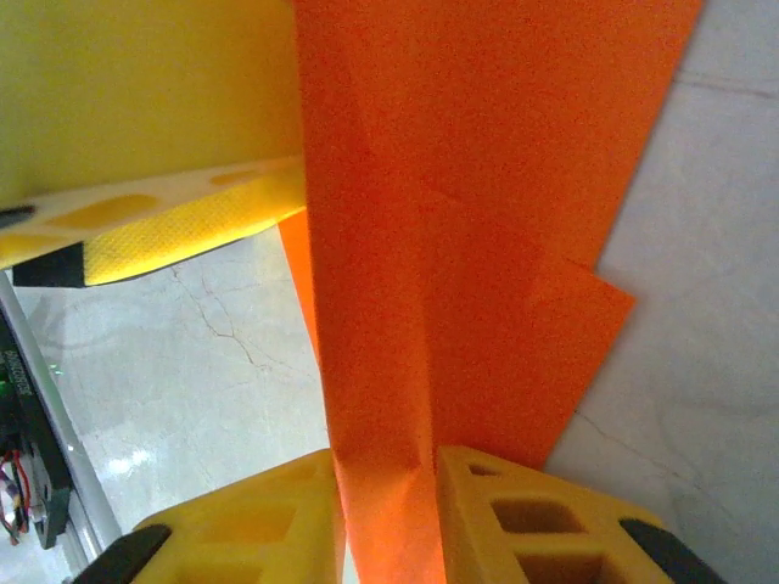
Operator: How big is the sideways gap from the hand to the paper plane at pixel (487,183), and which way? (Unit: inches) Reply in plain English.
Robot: For the fingers to line up with the paper plane at pixel (487,183), the hand should shift 0.6 inches to the right.
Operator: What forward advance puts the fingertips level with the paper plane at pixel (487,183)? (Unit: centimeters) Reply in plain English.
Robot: For the fingertips to be even with the paper plane at pixel (487,183), the arm must advance 1.1 centimeters.
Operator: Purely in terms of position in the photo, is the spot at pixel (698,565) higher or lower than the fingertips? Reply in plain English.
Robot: The spot at pixel (698,565) is lower in the photo.
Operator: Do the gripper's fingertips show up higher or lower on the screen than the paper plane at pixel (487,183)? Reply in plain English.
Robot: In the image, the gripper's fingertips appear lower than the paper plane at pixel (487,183).
